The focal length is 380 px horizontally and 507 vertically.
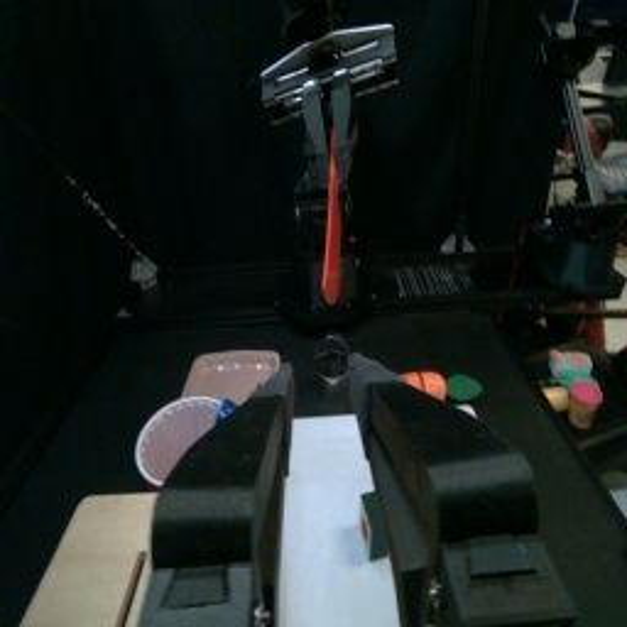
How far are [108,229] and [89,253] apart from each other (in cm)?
9.0

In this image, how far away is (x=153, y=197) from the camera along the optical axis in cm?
93.5

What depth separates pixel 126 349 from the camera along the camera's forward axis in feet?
2.488

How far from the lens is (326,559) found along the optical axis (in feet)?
1.342

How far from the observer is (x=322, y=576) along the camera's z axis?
1.301ft

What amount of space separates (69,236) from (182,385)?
12.22 inches

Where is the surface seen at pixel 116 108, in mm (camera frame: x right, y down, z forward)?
(-456, -355, 858)

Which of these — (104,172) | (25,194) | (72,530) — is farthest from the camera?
(104,172)

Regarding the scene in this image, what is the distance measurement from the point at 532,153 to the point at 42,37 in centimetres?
104.9

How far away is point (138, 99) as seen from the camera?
0.860m

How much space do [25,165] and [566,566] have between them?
85.2 centimetres

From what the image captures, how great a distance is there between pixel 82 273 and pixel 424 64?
2.634ft

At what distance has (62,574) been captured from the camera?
0.281 metres

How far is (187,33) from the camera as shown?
819 millimetres

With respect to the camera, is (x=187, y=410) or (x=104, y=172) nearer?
(x=187, y=410)

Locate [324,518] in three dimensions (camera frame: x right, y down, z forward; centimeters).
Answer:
(1.1, 18.0, 44.6)

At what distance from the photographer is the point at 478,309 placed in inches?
31.34

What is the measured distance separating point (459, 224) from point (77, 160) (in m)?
0.874

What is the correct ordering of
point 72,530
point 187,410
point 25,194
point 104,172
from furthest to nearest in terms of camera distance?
point 104,172
point 25,194
point 187,410
point 72,530

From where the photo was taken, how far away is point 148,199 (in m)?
0.937

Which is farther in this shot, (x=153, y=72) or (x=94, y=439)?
(x=153, y=72)

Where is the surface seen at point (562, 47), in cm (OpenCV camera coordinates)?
(47.7, -38.8, 72.2)

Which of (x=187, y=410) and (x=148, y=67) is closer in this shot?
(x=187, y=410)
